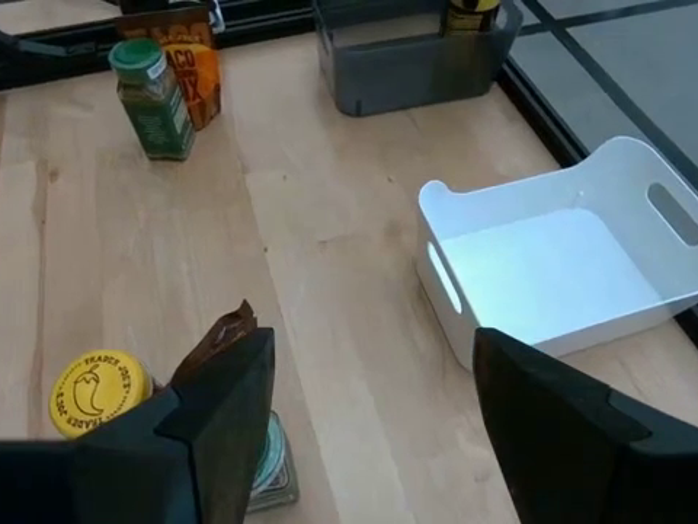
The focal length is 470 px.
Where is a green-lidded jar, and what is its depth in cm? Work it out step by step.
Position in the image: (147, 86)
Edge pixels: (127, 112), (178, 89)
Apparent size = √((178 - 127)² + (112 - 89)²) = 56 px
True size ≈ 4.9 cm
Depth = focal length × true size / apparent size = 470 × 4.9 / 56 = 41.1 cm
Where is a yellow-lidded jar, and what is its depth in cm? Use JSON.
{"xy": [102, 386], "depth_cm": 24.0}
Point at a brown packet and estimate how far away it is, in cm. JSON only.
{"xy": [176, 26], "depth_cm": 40.9}
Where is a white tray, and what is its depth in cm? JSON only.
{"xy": [567, 255], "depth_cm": 40.0}
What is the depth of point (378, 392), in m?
0.346
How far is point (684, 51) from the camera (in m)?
1.926
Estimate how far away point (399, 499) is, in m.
0.308
